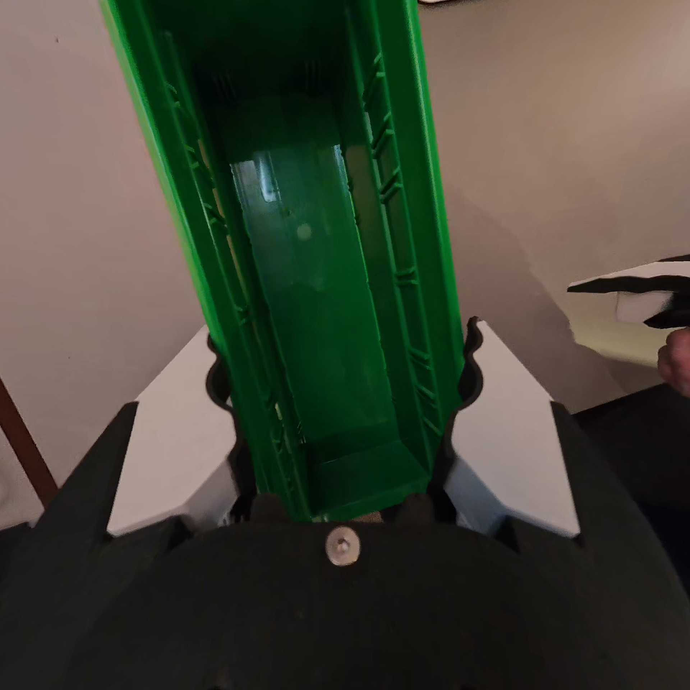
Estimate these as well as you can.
Is the top bin located at [321, 298] or point [679, 7] the nearer one?
Answer:
top bin located at [321, 298]
Is point [352, 297] or point [195, 170] the nearer one?
Answer:
point [195, 170]
Is point [419, 124] or point [119, 496] the nearer one?
Answer:
point [119, 496]
Is point [688, 219] or point [319, 84] the nearer one?
Answer:
point [319, 84]
What's the distance between the top bin located at [321, 298] and point [688, 219] (centimetres)? Digits only.
Answer:
46.0
